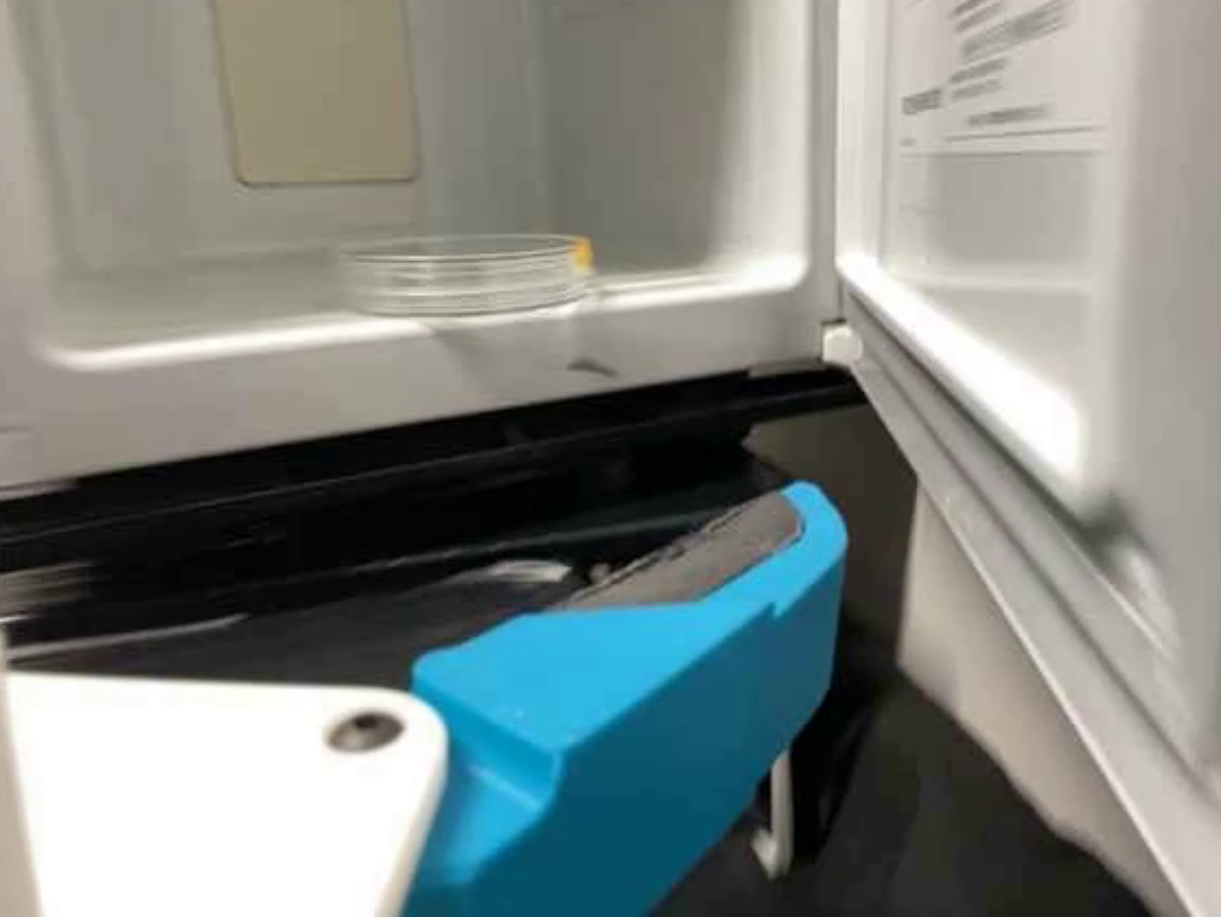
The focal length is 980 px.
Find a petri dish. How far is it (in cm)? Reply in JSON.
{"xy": [440, 272], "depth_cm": 33.7}
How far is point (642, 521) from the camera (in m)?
0.355
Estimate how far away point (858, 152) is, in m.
0.379
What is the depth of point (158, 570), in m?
0.310
